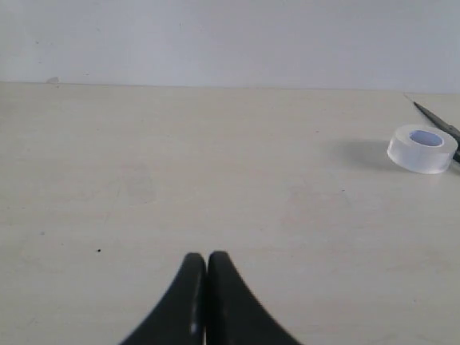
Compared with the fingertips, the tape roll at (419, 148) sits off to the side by 25.5 cm to the right.
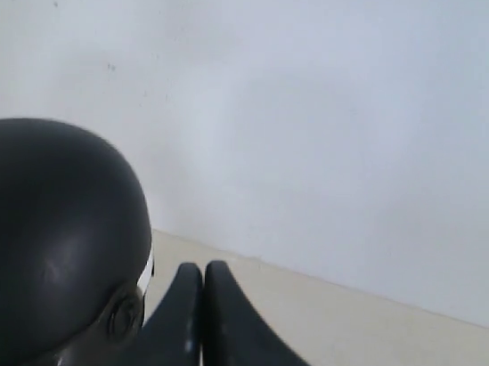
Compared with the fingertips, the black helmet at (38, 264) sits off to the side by 10.4 cm to the left.
